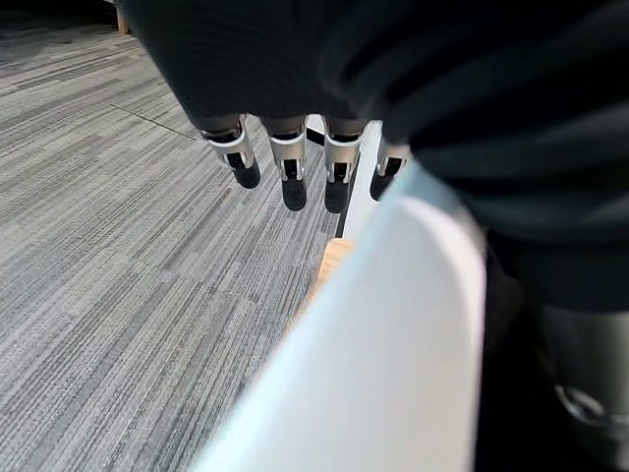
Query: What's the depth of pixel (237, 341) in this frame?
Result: 59.2 cm, roughly.
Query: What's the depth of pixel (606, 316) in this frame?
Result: 7.6 cm, roughly.
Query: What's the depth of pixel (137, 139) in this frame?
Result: 91.5 cm, roughly.
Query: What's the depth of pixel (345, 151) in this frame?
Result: 13.3 cm, roughly.
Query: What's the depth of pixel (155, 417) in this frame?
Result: 47.0 cm, roughly.
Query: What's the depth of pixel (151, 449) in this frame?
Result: 44.2 cm, roughly.
